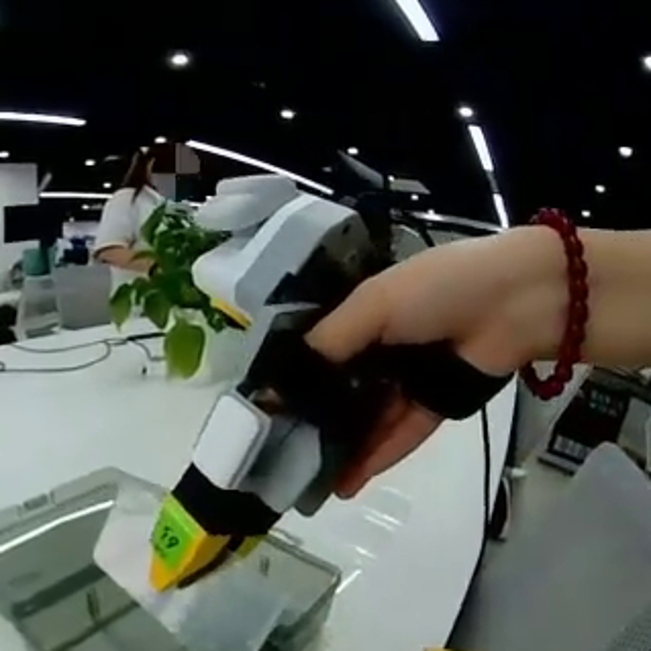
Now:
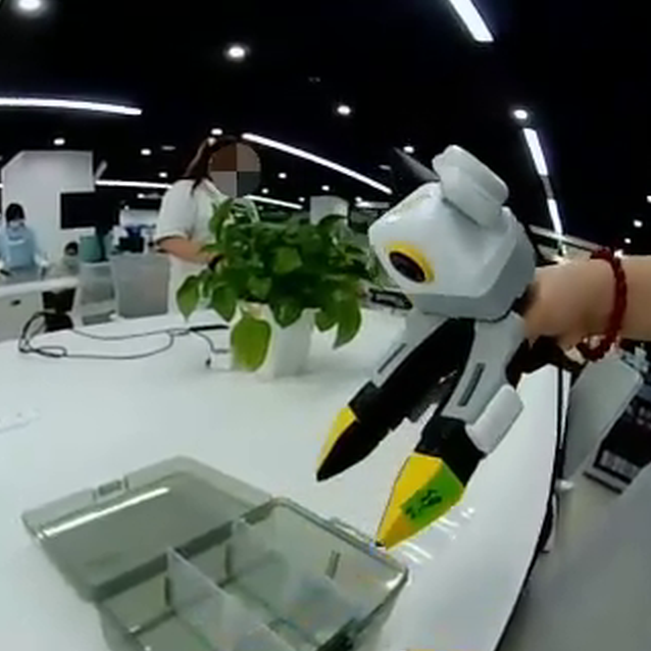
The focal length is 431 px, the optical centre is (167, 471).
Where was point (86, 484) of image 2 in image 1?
[13, 501]
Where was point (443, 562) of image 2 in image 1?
[386, 558]
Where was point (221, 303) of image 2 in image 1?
[154, 310]
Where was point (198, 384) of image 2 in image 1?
[132, 394]
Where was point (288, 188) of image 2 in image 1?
hidden
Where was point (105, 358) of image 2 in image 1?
[42, 371]
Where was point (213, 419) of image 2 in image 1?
[146, 427]
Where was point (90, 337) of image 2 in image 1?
[28, 351]
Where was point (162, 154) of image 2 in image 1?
[105, 164]
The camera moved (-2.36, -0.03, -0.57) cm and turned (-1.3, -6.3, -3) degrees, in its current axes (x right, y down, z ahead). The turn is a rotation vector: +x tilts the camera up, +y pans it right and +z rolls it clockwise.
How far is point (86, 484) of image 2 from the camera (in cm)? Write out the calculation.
In image 1: (13, 501)
Lens distortion: too large to triangulate
Depth by eye: about 41.8 cm
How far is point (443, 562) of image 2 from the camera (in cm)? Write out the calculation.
In image 1: (386, 558)
Lens distortion: too large to triangulate
Depth by eye: about 30.1 cm
